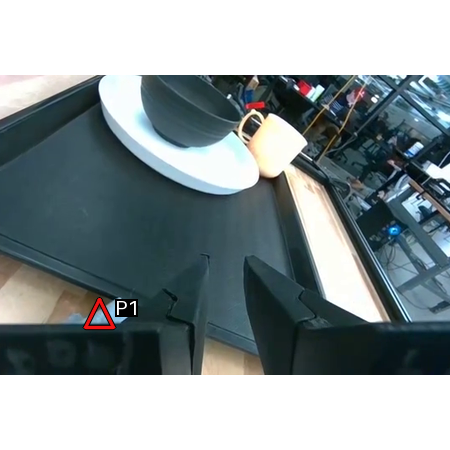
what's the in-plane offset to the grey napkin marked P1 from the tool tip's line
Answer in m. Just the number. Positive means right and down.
[-0.074, 0.052]
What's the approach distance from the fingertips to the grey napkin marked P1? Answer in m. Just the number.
0.036
